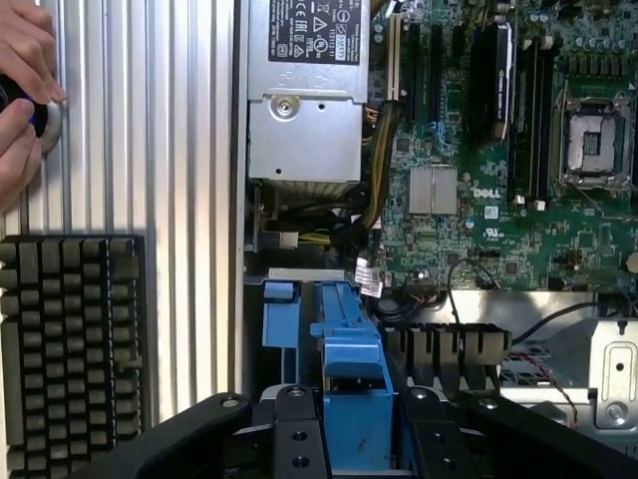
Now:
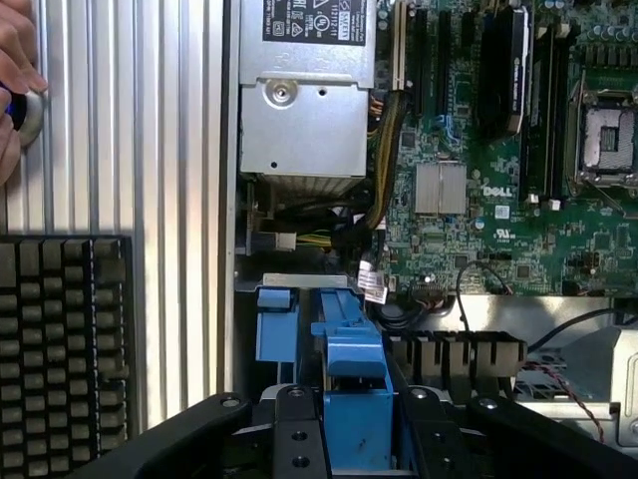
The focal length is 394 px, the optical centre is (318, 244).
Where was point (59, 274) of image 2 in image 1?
[78, 271]
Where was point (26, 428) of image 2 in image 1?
[48, 414]
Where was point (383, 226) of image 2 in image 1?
[378, 225]
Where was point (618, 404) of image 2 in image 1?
[595, 390]
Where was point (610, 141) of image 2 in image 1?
[592, 145]
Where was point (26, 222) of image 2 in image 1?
[46, 222]
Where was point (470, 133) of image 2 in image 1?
[461, 138]
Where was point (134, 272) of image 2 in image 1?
[146, 270]
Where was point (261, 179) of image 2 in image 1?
[267, 183]
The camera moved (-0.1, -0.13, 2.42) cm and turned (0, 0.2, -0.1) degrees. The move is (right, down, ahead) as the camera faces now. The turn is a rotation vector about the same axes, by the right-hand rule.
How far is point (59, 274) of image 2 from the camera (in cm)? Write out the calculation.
In image 1: (78, 271)
Lens distortion: small
Corrected for the turn = (78, 271) rotated by (0, -0.2, 0.1) degrees = (76, 271)
Parallax in x = 76 - 59 = 17 px
Pixels from centre = 76 - 318 = -242 px
Depth = (focal length * move right - pixels from centre * move ahead) / parallax = (394 * (-0.1) - (-242) * 2.42) / 17 = (-39.4 - (-585.64)) / 17 = 546.24 / 17 = 32.1 cm
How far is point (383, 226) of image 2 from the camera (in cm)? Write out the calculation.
In image 1: (378, 225)
Lens distortion: small
Corrected for the turn = (378, 225) rotated by (0, -0.2, 0.1) degrees = (377, 225)
Parallax in x = 377 - 383 = -6 px, too small to triangulate
Depth by eye ~ 29.4 cm
